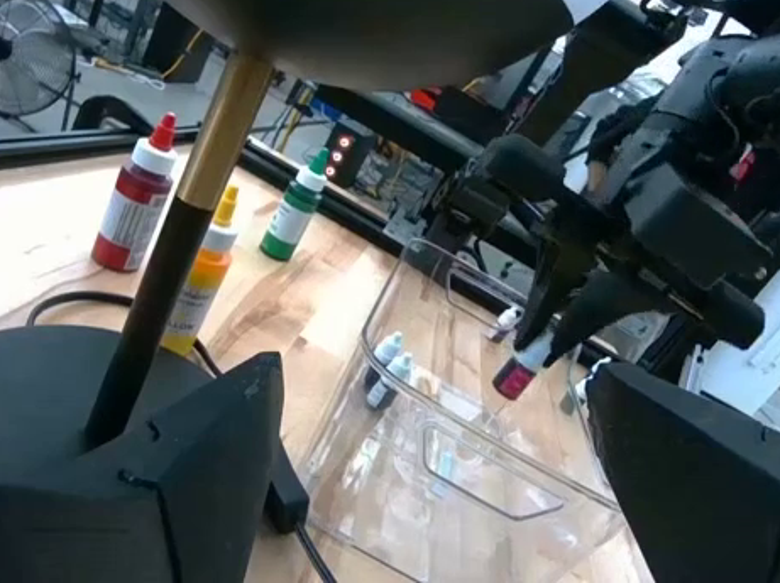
The bottle near (144, 185) lies roughly 0.35 m from the fingertips.
